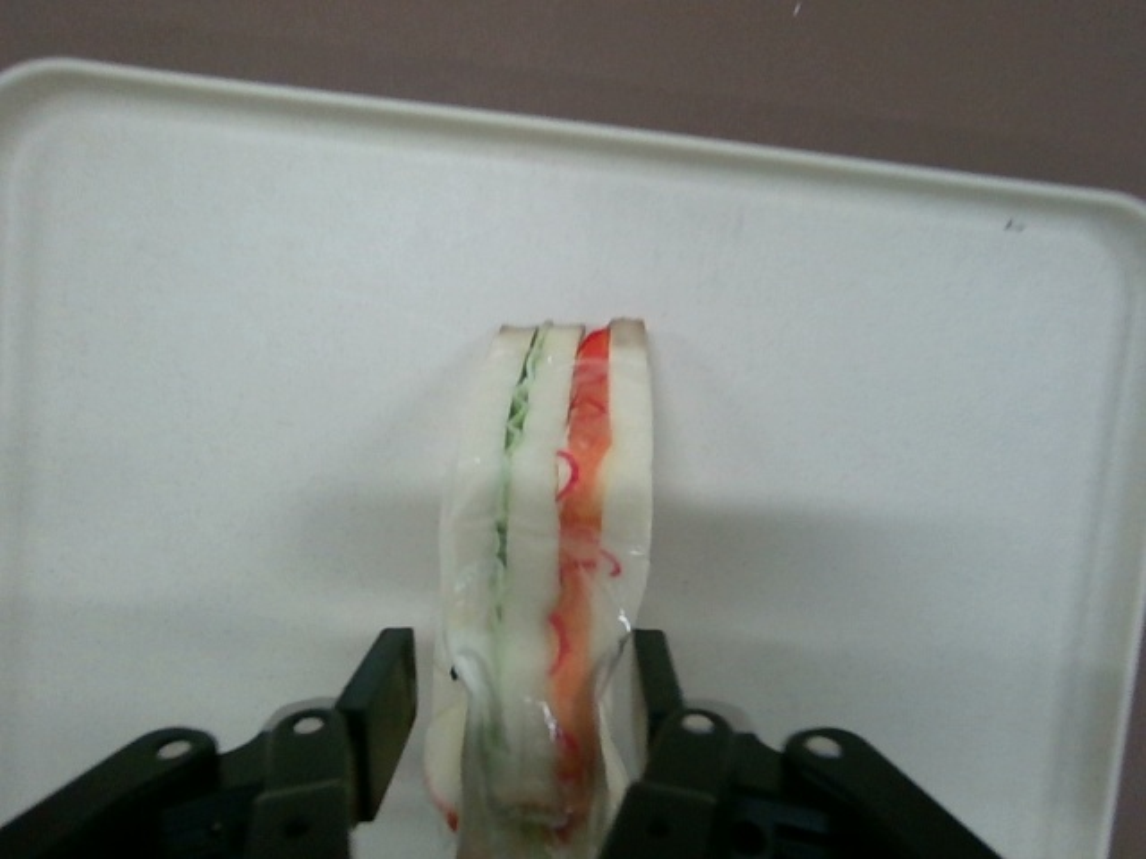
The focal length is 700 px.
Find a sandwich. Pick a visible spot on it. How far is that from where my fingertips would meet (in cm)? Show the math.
Where the fingertips would meet: at (526, 661), depth ≈ 16.3 cm
Sandwich: at (548, 537), depth ≈ 15.8 cm
Forward = object depth − fingertip depth = 15.8 − 16.3 = -0.5 cm
Right of the fingertips ≈ 0.6 cm
Down from the fingertips ≈ -3.0 cm
Total distance = √(forward² + right² + down²) = √((-0.5)² + 0.6² + (-3.0)²) = 3.1 cm
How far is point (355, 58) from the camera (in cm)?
21.0
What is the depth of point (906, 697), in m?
0.231
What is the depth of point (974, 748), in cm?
23.3
